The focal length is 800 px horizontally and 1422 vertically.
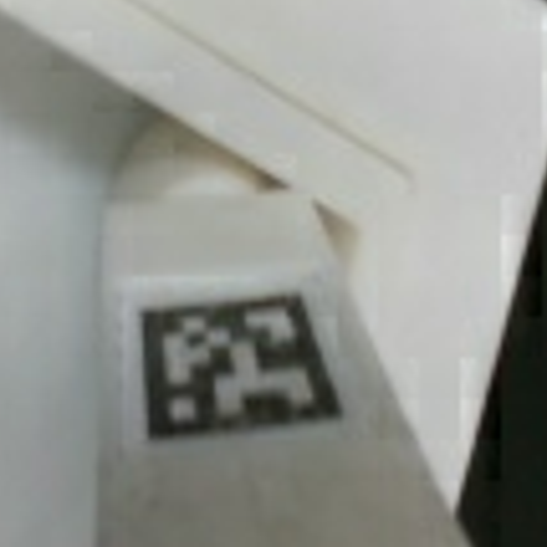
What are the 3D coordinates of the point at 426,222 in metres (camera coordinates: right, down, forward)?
(0.024, -0.005, 0.129)

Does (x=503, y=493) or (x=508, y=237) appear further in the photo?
(x=503, y=493)

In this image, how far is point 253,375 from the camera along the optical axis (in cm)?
8.5

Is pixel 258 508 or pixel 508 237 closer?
pixel 258 508

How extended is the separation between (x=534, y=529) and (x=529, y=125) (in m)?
0.067

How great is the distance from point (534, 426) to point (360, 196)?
67 millimetres

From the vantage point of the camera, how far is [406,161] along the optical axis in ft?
0.417

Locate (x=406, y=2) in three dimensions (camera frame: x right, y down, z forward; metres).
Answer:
(0.020, -0.023, 0.123)

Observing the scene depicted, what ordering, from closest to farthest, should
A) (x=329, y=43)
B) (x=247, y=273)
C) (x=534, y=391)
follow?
(x=247, y=273), (x=329, y=43), (x=534, y=391)

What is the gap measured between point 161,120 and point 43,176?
0.87 inches

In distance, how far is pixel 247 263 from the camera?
0.326 ft

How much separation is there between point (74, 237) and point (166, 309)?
5.9 centimetres

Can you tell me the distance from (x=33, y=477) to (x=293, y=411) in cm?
8.8

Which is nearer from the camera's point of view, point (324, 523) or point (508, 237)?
point (324, 523)

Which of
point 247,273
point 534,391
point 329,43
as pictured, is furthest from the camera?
point 534,391

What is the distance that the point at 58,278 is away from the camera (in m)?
0.147

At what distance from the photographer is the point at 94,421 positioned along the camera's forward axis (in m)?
0.153

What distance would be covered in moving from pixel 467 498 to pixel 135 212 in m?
0.089

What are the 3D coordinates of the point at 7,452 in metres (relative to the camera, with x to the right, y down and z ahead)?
(-0.051, 0.019, 0.151)

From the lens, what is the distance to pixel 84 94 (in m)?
0.142

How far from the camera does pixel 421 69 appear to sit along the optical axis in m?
0.125

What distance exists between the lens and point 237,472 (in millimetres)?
75

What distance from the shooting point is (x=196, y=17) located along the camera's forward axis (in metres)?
0.117
